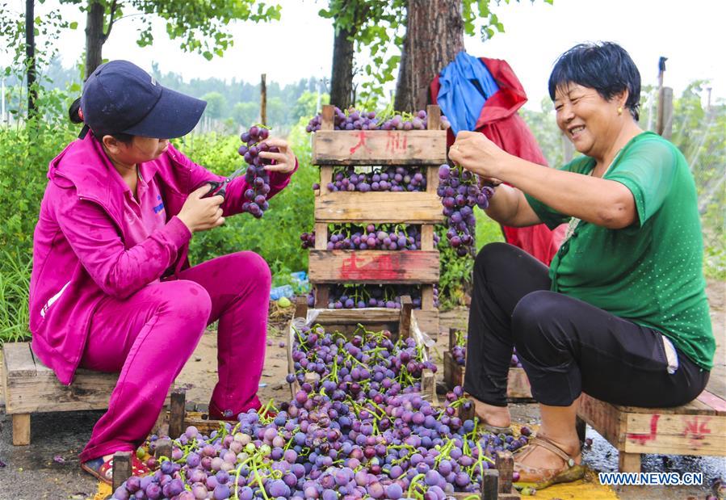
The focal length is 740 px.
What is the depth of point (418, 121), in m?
3.67
